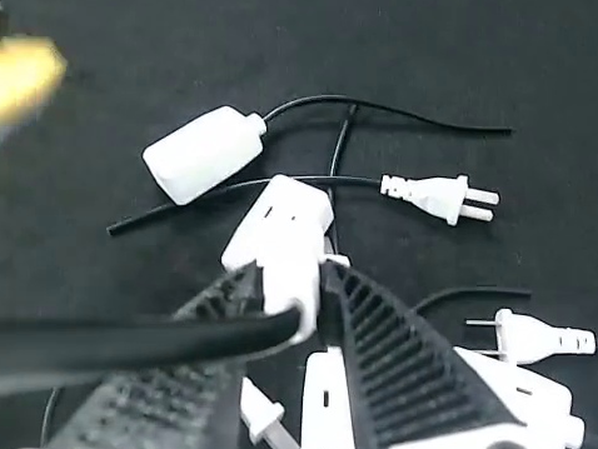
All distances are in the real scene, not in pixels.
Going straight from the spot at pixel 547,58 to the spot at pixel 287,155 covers 15.5 centimetres.
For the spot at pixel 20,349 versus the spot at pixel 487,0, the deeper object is the spot at pixel 487,0.
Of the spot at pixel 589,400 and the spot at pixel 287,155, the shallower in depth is the spot at pixel 589,400.
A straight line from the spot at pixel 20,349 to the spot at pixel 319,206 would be 18.8 centimetres long.
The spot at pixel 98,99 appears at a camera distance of 30.0 centimetres.
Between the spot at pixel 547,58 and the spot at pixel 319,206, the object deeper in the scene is the spot at pixel 547,58.
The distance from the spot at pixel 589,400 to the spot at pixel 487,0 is 22.3 centimetres.
